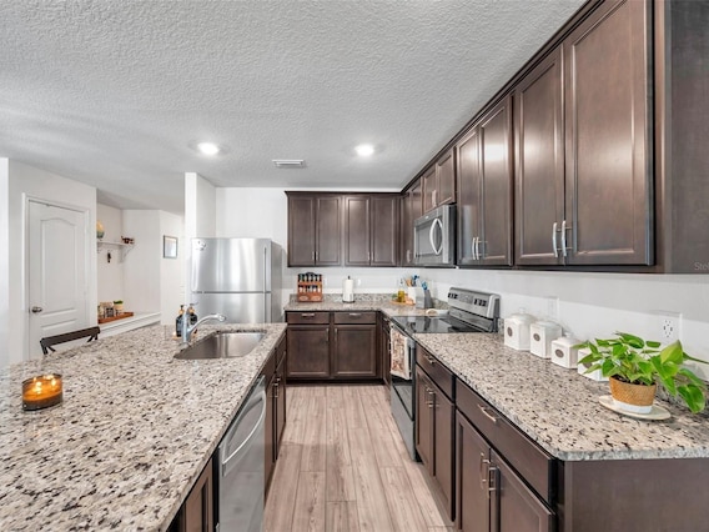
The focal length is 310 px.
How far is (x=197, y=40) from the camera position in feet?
4.66

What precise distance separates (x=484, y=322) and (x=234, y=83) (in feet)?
7.69

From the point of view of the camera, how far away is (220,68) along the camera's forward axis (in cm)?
163

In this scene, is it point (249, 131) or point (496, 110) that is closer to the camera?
point (496, 110)

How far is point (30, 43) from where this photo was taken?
4.61 ft

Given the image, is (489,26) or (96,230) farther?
(96,230)

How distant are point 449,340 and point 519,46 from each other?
162 cm

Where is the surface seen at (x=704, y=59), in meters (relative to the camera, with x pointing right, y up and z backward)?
(1.00, 0.59, -0.96)

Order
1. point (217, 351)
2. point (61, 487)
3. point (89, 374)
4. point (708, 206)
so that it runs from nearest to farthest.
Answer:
point (61, 487) → point (708, 206) → point (89, 374) → point (217, 351)

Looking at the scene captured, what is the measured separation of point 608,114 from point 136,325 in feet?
20.1

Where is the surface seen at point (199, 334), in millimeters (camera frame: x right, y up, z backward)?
(-1090, -475, -2126)

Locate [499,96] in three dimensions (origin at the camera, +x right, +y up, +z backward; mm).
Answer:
(794, 933, -1772)

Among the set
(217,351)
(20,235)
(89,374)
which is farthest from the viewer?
(20,235)

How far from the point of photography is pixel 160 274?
5.67 metres

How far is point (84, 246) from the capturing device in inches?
152

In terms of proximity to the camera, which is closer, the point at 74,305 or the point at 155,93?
the point at 155,93

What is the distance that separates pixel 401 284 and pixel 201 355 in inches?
115

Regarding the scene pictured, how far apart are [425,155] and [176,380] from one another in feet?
8.93

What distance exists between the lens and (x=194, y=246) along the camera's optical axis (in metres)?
3.36

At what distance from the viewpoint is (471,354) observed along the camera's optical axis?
5.75ft

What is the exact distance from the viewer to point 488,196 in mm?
1908

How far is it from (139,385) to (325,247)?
2978 mm

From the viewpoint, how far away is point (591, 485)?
90 centimetres
